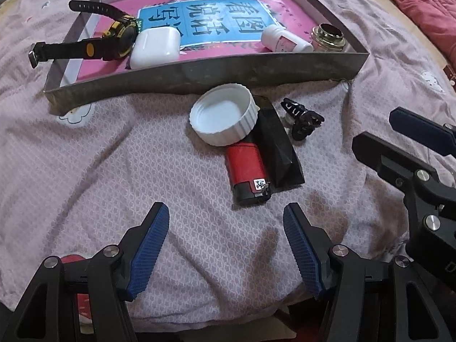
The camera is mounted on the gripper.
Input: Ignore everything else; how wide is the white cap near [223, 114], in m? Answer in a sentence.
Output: Side to side, the width of the white cap near [223, 114] is about 0.048 m.
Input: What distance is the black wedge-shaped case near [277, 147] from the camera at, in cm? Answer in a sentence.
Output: The black wedge-shaped case near [277, 147] appears at a camera distance of 15.2 cm.
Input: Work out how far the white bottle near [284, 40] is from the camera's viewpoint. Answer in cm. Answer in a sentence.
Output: Looking through the camera, the white bottle near [284, 40] is about 17.9 cm away.
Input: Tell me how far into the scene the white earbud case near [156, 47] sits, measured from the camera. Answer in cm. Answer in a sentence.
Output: The z-distance from the camera to the white earbud case near [156, 47] is 17.1 cm.
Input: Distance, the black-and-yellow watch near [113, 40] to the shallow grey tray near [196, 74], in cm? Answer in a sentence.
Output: The 3D distance between the black-and-yellow watch near [113, 40] and the shallow grey tray near [196, 74] comes to 8.4 cm.
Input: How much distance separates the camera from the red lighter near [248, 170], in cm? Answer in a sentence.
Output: Measured from the camera, the red lighter near [248, 170] is 15.0 cm away.
